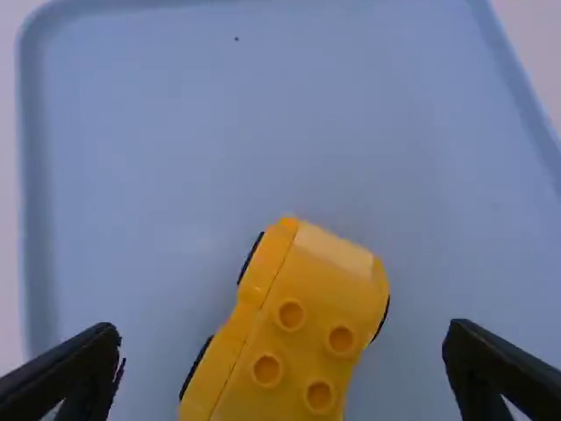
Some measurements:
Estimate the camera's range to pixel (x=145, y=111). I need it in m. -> Estimated at 0.186 metres.
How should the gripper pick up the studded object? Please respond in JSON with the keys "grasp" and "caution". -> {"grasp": "Close the fingers on opposite sides of the body and lift straight up.", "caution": "Avoid pushing it along its length, as it may roll on its wheels."}
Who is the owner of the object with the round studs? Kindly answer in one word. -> Unknown
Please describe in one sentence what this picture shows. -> A yellow toy vehicle with round studs on top and black wheels rests on a light blue tray, with two dark gripper fingertips visible at the lower edges of the image.
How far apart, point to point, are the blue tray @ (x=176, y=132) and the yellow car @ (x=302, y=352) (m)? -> Around 0.131 metres, point to point.
